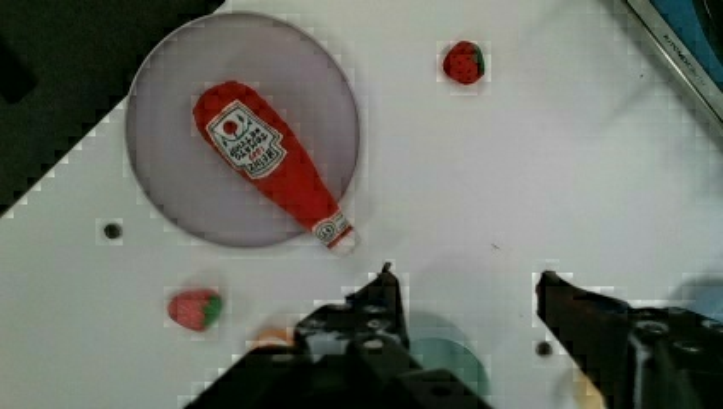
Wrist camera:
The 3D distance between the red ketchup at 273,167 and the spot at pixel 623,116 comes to 0.38 m.
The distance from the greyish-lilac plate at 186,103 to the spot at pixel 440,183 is 0.28 m.
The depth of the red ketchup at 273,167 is 0.50 m.
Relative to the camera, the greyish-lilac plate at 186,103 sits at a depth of 0.54 m.
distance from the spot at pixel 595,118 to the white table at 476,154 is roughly 0.13 m
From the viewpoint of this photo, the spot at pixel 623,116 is 0.57 m away.
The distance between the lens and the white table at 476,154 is 0.57 m.
